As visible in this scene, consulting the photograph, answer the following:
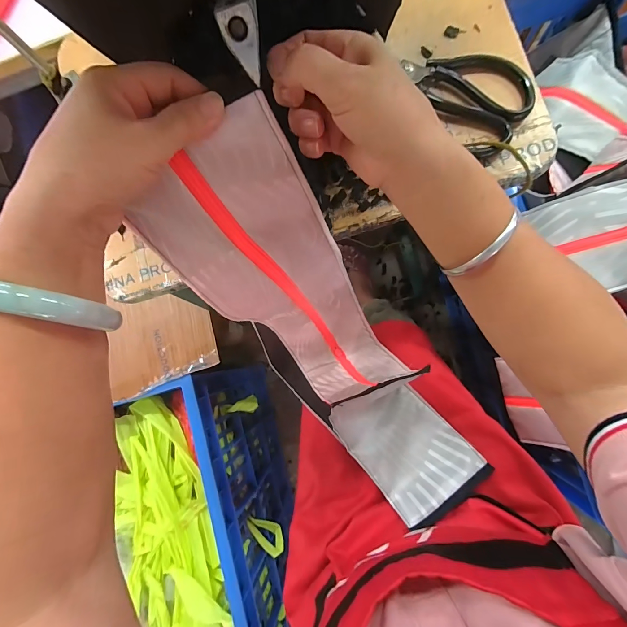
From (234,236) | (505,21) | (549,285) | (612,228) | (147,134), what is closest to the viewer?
(147,134)

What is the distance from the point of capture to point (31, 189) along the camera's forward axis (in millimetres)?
157

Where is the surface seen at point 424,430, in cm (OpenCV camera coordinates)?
(16.2, 16.9, 47.3)

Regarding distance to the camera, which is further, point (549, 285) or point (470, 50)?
point (470, 50)

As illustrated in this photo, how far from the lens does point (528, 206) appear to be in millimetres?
467

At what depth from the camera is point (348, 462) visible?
0.507 m

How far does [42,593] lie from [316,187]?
1.135 feet

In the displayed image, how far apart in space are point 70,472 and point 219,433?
528 millimetres

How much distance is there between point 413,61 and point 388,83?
0.648ft

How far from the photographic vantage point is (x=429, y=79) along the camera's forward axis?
0.324 meters

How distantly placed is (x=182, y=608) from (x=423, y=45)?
948 millimetres

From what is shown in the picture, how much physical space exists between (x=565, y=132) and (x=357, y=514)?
64.3cm

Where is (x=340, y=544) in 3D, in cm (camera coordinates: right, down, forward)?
(3.7, 31.9, 44.9)

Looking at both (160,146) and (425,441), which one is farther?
(425,441)

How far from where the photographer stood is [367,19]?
0.345 metres

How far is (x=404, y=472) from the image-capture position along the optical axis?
45.5 cm

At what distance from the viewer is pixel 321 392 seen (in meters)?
0.466

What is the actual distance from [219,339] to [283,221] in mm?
642

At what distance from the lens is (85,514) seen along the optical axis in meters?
0.192

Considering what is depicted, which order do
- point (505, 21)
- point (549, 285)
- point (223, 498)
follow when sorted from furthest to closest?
point (223, 498)
point (505, 21)
point (549, 285)

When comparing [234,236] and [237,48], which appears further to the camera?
[234,236]

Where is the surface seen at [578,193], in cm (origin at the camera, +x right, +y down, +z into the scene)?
(33.4, -15.1, 41.0)

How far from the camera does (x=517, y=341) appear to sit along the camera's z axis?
246mm
